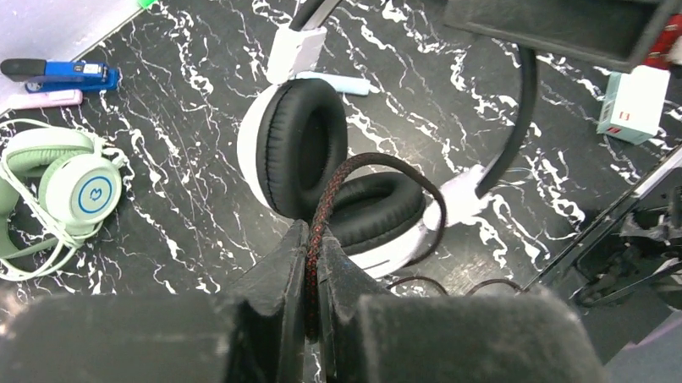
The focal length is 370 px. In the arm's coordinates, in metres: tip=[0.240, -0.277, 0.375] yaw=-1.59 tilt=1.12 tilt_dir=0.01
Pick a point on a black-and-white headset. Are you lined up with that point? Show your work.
Black-and-white headset: pixel (292, 146)
Going straight down, the gripper lands at: (330, 260)
Error right in the image ≈ -0.016 m
Error up in the image ≈ 0.059 m
Image right, in the arm's axes = (cos(yaw), sin(yaw)) = (cos(-1.59), sin(-1.59)) = (-0.019, -1.000)
Image up, in the arm's axes = (-sin(yaw), cos(yaw)) = (1.000, -0.019)
Move = error right × image right + error up × image up = -0.016 × (-0.019, -1.000) + 0.059 × (1.000, -0.019) = (0.059, 0.015) m
Target = tip + move = (0.240, -0.277) + (0.059, 0.015) = (0.299, -0.262) m
Distance to move = √(0.059² + 0.015²) = 0.061 m
Lined up (within 0.02 m)? 0.061 ≥ 0.02, so no
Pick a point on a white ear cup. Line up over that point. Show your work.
White ear cup: pixel (82, 196)
Going straight down, the gripper lands at: (330, 260)
Error right in the image ≈ -0.316 m
Error up in the image ≈ 0.078 m
Image right, in the arm's axes = (cos(yaw), sin(yaw)) = (cos(-1.59), sin(-1.59)) = (-0.019, -1.000)
Image up, in the arm's axes = (-sin(yaw), cos(yaw)) = (1.000, -0.019)
Move = error right × image right + error up × image up = -0.316 × (-0.019, -1.000) + 0.078 × (1.000, -0.019) = (0.084, 0.315) m
Target = tip + move = (0.240, -0.277) + (0.084, 0.315) = (0.324, 0.038) m
Distance to move = √(0.084² + 0.315²) = 0.326 m
Lined up before moving (within 0.02 m)? 0.326 ≥ 0.02, so no
